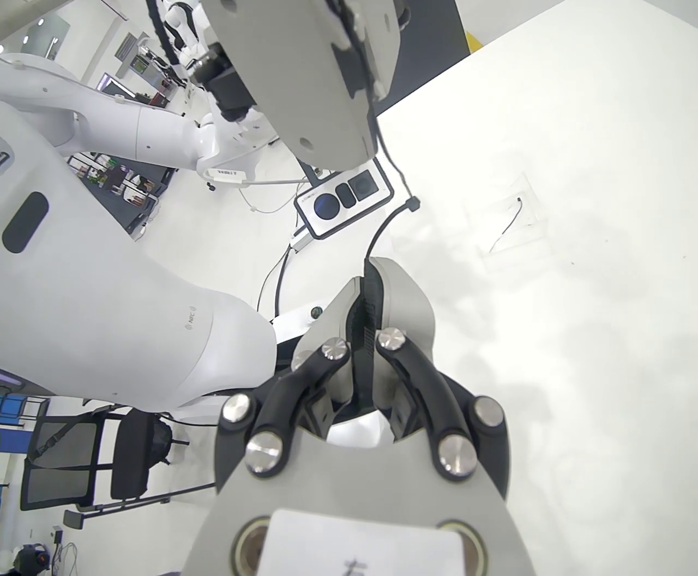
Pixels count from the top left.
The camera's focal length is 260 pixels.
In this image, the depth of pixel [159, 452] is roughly 154.8 cm.
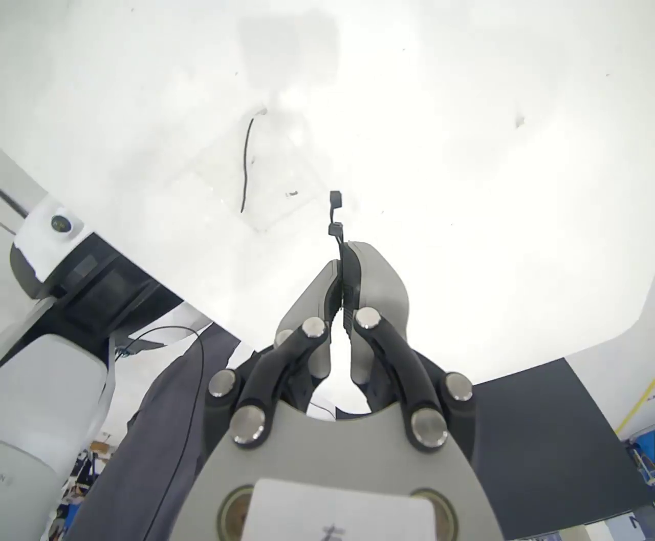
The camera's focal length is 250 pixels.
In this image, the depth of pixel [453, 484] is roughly 4.9 cm.
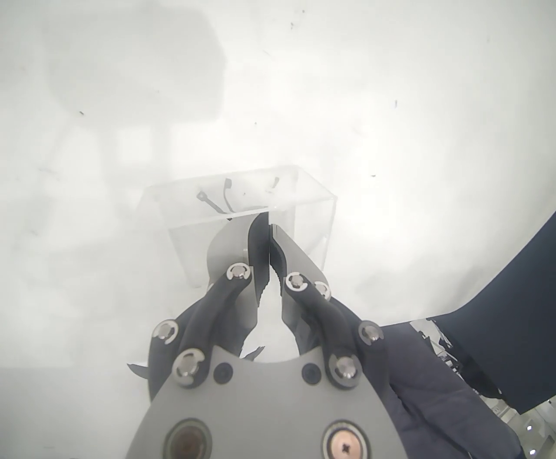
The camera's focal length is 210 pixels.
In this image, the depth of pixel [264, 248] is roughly 12.4 cm.
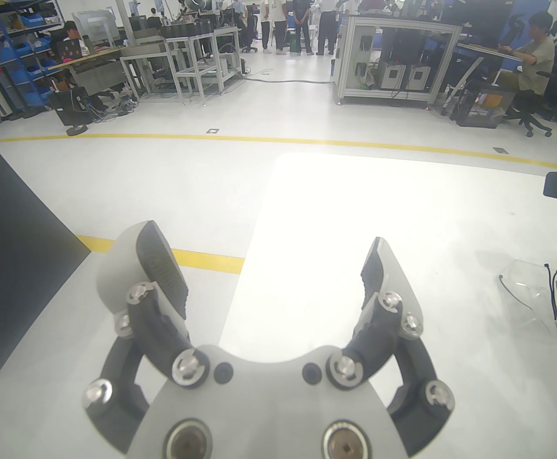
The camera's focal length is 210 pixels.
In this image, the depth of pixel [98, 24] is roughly 260.6 cm.
